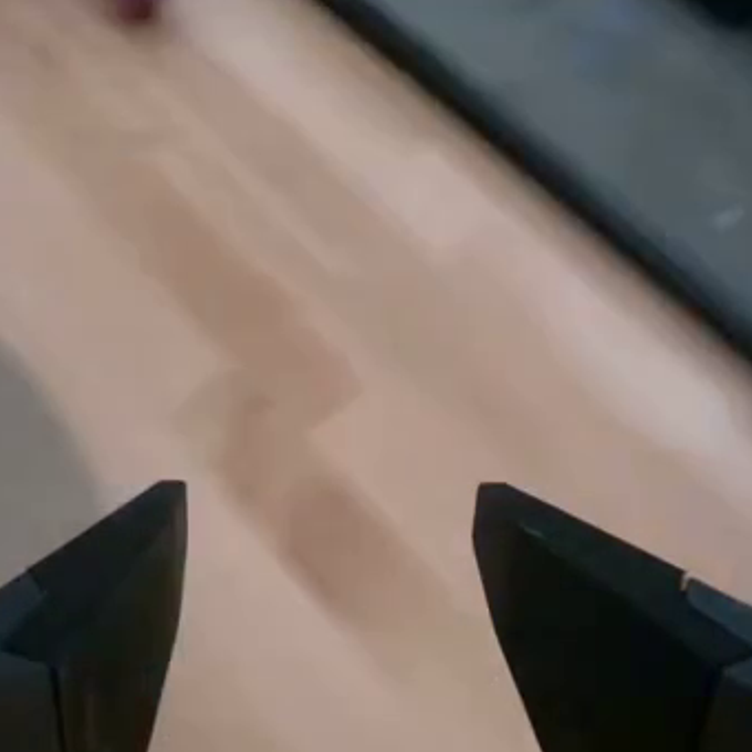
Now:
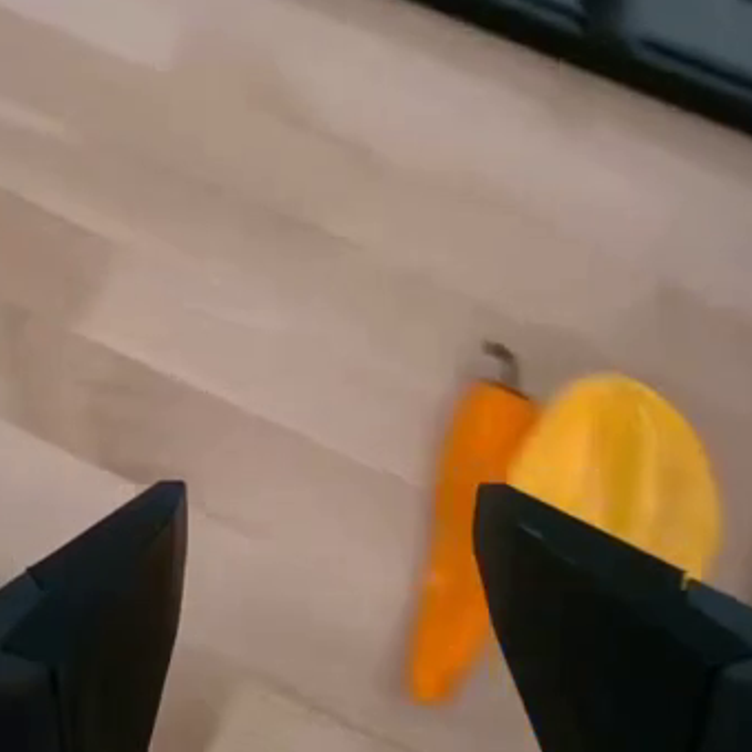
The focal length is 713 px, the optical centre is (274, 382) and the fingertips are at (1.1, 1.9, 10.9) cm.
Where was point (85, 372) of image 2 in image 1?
[303, 469]
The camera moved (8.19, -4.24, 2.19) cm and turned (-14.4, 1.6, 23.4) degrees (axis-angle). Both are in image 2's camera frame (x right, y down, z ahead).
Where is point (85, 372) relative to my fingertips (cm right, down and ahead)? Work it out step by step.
Same point in image 1: (303, 469)
Lens distortion: small
Corrected for the turn = (303, 469) rotated by (14.4, -1.6, -23.4) degrees = (279, 279)
Shift in x = 279 - 85 = 194 px
Pixels from centre = 279 - 274 = 5 px
Depth = (focal length · move right - pixels from centre · move ahead) / shift = (713 · 8.19 - 5 · 2.19) / 194 = (5839.47 - 10.95) / 194 = 5828.52 / 194 = 30.0 cm
Right of the camera = (x - centre x) · depth / focal length = (85 - 274) · 30.0 / 713 = -8.0 cm
Down from the camera = (y - centre y) · depth / focal length = (372 - 382) · 30.0 / 713 = -0.4 cm
From the fingertips = (right, down, depth) - fingertips = (-8.0, -0.4, 30.0) - (1.1, 1.9, 10.9) = (-9.1, -2.3, 19.1) cm
Is that point where the fingertips would close? no
